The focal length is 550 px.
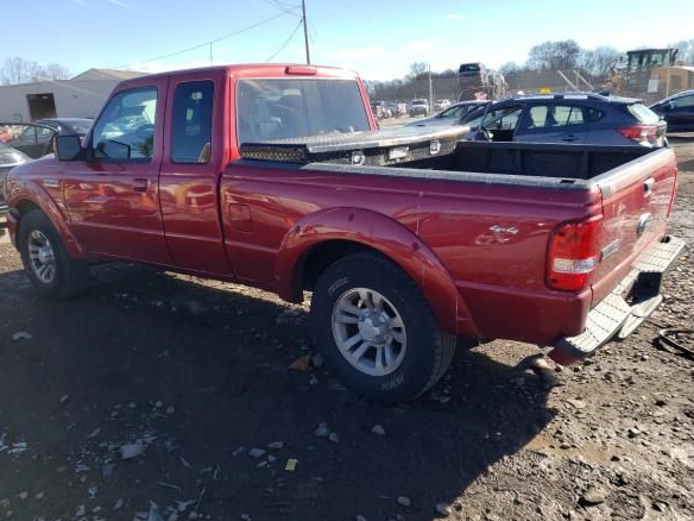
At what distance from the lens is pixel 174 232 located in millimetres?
4078

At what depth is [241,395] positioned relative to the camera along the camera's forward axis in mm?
3493

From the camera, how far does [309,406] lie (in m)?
3.35

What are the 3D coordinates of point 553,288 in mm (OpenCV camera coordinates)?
(946, 128, 2537)

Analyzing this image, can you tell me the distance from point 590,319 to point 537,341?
267 millimetres

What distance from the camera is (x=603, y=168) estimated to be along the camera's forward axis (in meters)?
3.89

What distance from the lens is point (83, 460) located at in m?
2.89

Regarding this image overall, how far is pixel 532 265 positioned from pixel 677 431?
4.29ft

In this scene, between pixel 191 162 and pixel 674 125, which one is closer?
pixel 191 162

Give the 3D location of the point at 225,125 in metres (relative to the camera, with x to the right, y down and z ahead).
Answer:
(-0.83, -0.92, 3.70)

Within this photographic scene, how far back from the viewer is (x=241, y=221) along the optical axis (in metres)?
3.65

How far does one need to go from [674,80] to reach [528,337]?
28.9m

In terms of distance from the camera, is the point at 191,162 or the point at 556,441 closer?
the point at 556,441

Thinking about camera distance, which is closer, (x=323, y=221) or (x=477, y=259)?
(x=477, y=259)

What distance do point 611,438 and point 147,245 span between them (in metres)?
3.48

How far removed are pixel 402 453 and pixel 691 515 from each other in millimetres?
1278

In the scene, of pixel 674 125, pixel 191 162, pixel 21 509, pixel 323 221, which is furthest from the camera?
pixel 674 125

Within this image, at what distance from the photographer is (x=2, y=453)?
9.79ft

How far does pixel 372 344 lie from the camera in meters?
3.30

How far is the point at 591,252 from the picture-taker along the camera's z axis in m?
2.46

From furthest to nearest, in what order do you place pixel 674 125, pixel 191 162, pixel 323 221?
pixel 674 125 → pixel 191 162 → pixel 323 221

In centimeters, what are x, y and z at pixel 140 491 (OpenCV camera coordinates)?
(-100, 112, 265)

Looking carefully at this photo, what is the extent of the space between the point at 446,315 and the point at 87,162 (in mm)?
3415
